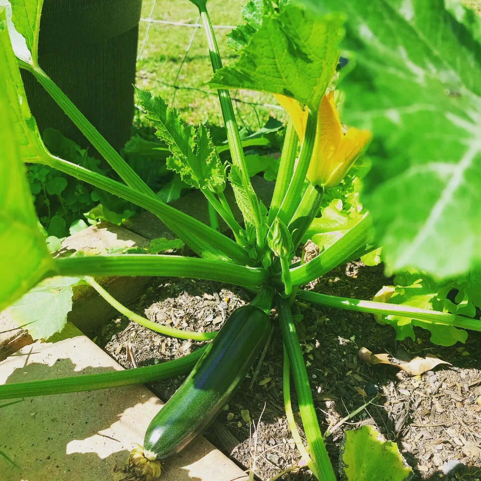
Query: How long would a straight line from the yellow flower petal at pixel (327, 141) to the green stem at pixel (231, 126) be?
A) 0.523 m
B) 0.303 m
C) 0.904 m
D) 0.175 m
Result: D) 0.175 m
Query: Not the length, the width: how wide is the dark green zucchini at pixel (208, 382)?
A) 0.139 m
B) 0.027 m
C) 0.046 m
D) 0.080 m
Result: C) 0.046 m
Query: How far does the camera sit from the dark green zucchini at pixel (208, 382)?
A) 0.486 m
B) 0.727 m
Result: B) 0.727 m
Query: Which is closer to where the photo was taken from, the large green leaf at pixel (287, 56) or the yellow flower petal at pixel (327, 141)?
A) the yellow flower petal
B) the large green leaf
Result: B) the large green leaf
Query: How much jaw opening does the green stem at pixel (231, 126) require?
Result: 0.012 m.
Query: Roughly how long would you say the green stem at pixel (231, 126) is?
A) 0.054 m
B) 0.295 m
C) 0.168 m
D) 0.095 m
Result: B) 0.295 m
